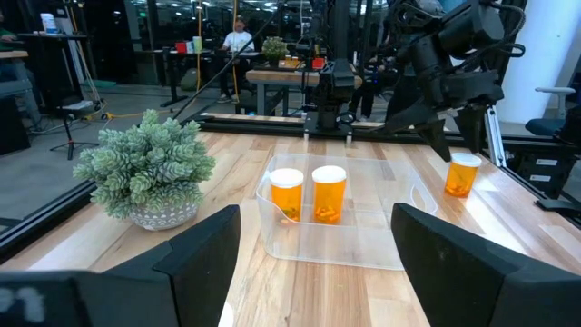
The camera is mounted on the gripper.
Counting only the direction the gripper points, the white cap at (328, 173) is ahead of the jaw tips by 28.4 cm.
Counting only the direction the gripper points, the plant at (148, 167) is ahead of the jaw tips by 22.0 cm.
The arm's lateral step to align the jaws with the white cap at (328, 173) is 3.8 cm to the right.
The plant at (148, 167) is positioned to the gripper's left.
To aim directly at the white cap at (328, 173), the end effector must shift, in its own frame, down.
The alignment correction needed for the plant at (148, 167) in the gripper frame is 17.8 cm to the left and 6.1 cm down.
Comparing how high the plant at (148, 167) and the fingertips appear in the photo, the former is higher.
